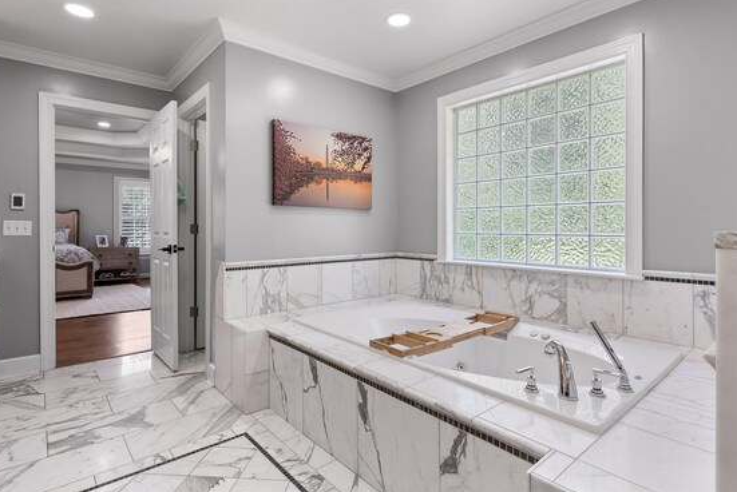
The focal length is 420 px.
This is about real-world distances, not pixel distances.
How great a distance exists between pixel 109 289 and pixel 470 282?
6.39 meters

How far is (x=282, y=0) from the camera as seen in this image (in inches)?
91.0

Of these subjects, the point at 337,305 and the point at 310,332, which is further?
the point at 337,305

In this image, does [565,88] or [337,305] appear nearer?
[565,88]

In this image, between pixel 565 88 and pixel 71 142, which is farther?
pixel 71 142

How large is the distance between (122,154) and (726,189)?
26.9 ft

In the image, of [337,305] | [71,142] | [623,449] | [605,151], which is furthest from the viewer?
[71,142]

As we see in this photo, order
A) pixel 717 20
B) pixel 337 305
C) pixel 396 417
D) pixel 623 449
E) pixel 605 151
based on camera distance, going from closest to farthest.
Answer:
pixel 623 449 → pixel 396 417 → pixel 717 20 → pixel 605 151 → pixel 337 305

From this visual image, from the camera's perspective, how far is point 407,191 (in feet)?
11.7

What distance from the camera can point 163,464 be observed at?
6.33ft

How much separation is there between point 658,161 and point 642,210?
0.26 m

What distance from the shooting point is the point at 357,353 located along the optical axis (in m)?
2.01

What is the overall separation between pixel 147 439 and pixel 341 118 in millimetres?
2460

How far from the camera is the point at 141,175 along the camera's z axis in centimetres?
870

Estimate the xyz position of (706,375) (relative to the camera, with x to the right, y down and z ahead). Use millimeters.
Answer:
(1409, 536, 1756)

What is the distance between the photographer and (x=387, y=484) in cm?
167

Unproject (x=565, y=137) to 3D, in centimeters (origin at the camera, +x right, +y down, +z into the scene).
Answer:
(124, -69, 262)

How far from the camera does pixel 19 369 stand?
9.84ft

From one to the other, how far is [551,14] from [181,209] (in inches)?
120

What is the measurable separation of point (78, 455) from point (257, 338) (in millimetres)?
974

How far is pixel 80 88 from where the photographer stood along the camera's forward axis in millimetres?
3159

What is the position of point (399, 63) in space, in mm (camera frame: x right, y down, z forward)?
(238, -1421, 3202)

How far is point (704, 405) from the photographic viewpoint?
4.82 ft
